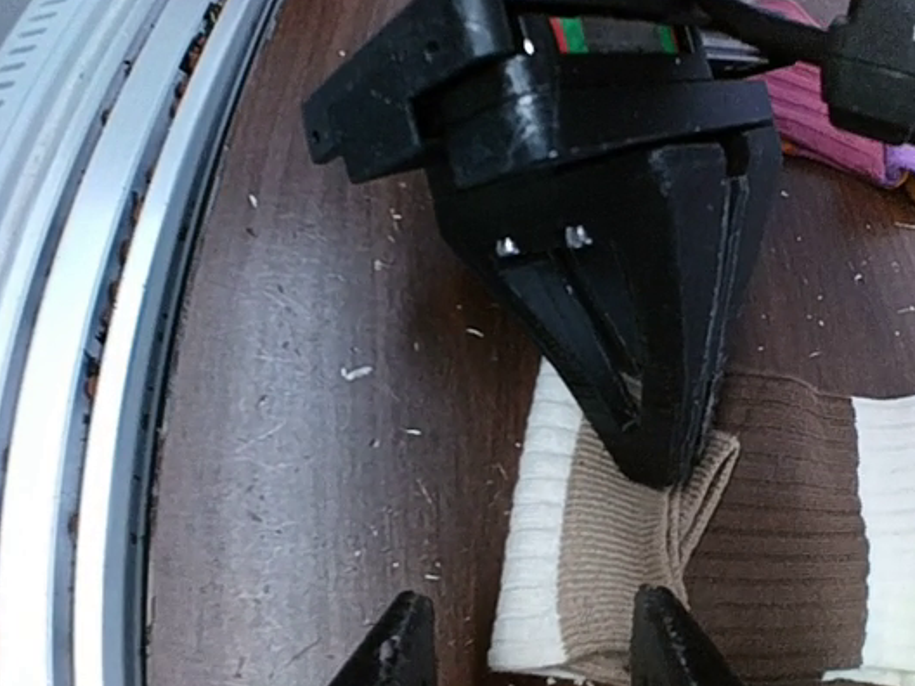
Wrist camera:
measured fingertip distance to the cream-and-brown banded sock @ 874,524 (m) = 0.114
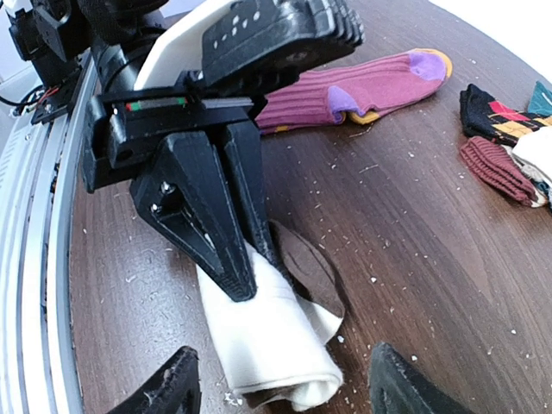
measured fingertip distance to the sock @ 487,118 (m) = 0.292
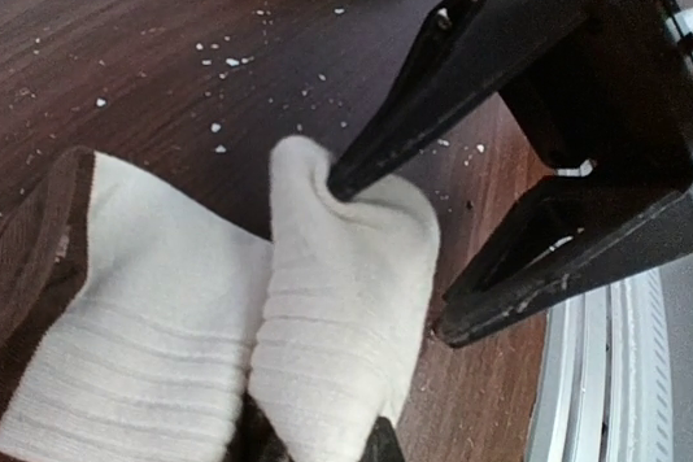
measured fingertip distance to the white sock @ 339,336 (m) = 0.029
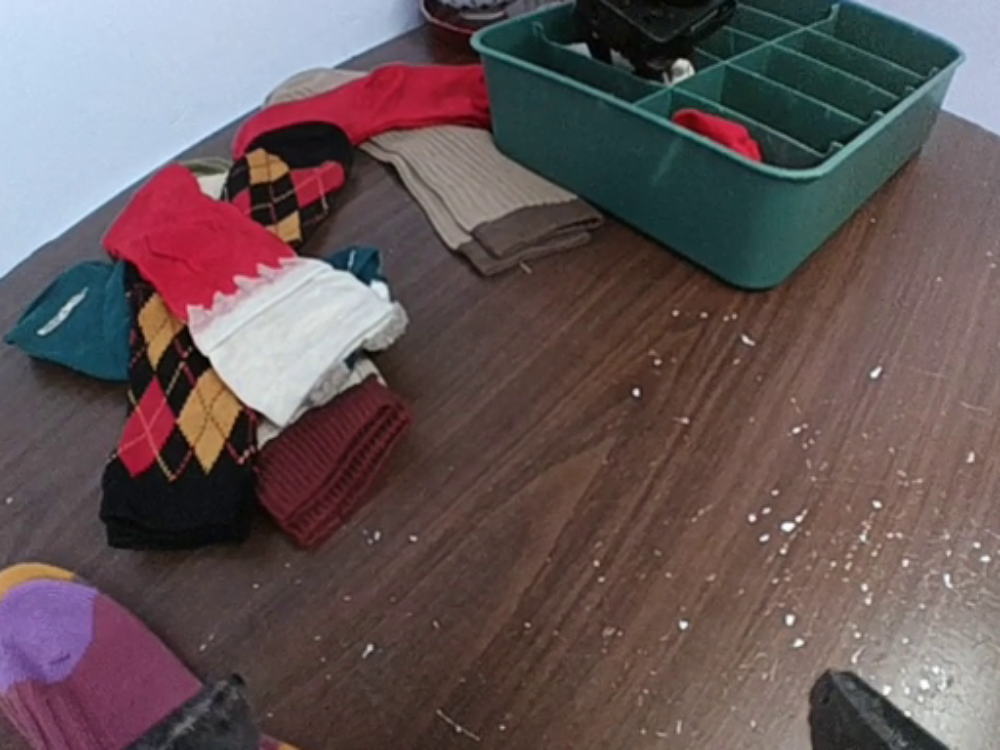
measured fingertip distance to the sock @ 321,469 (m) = 0.186
